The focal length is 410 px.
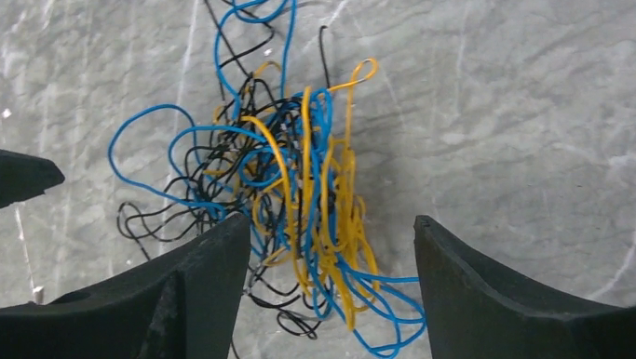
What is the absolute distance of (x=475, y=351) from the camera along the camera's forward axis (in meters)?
0.077

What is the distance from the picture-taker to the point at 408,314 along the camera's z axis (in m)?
0.194

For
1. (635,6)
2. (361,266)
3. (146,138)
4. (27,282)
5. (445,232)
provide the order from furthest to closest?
(27,282) → (146,138) → (361,266) → (635,6) → (445,232)

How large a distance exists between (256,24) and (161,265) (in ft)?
0.487

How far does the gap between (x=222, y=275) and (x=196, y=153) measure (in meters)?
0.126

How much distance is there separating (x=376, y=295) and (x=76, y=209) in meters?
0.203

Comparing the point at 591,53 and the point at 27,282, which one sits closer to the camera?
the point at 591,53

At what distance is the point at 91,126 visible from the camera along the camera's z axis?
0.846 feet

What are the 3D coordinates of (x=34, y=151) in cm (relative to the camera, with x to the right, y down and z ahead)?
(-18.8, -1.9, 28.0)

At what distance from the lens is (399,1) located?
17.9 centimetres

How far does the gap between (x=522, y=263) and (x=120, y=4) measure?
0.839 ft

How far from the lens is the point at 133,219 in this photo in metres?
0.253

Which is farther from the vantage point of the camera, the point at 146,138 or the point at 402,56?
the point at 146,138

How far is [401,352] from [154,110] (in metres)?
0.189

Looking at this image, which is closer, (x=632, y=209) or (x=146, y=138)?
(x=632, y=209)

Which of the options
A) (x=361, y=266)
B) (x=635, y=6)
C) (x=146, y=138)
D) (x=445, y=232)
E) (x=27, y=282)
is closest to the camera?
(x=445, y=232)

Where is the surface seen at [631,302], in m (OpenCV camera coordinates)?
(0.129, 0.051, 0.157)

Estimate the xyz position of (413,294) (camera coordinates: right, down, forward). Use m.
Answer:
(0.046, 0.055, 0.192)

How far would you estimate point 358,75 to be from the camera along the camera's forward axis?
7.49 inches

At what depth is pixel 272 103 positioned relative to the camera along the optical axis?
20.0 centimetres

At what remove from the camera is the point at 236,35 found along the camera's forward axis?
0.212m

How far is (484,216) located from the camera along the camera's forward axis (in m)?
0.176

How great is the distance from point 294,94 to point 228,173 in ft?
0.169
